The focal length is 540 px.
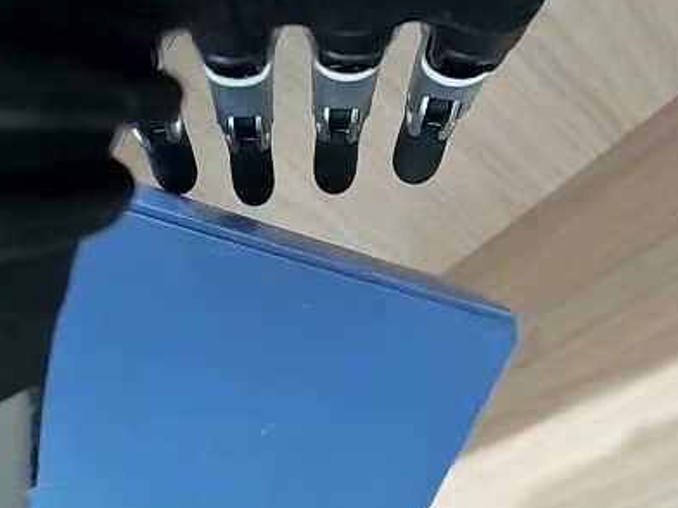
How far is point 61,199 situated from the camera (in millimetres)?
57

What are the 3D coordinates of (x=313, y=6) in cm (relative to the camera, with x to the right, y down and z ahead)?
(-0.4, -3.4, 7.9)

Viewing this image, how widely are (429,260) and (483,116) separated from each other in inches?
5.53

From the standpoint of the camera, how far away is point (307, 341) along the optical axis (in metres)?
0.136

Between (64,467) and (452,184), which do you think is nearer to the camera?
(64,467)

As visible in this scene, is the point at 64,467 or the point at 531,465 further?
the point at 531,465

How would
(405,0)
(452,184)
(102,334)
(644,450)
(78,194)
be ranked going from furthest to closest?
(452,184) → (644,450) → (102,334) → (405,0) → (78,194)

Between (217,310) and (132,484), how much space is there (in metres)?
0.054

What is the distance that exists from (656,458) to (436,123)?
0.267 metres

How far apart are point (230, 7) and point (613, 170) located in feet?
1.479

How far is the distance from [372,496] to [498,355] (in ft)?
0.171

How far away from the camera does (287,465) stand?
5.61 inches

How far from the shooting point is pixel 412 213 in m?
0.509

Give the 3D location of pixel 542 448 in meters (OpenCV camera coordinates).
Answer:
(0.128, 0.126, 0.369)

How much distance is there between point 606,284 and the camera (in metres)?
0.414

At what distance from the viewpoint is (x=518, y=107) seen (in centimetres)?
44.9

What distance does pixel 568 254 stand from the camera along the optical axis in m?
0.451

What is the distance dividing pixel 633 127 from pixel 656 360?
0.615ft

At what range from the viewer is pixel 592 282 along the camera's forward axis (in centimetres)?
42.2

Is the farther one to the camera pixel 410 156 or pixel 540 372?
pixel 540 372

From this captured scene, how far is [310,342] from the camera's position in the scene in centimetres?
13.6

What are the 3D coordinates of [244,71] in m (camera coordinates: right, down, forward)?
(-0.023, -0.044, 0.135)

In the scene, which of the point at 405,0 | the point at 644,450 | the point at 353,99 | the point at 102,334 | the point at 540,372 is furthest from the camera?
the point at 540,372
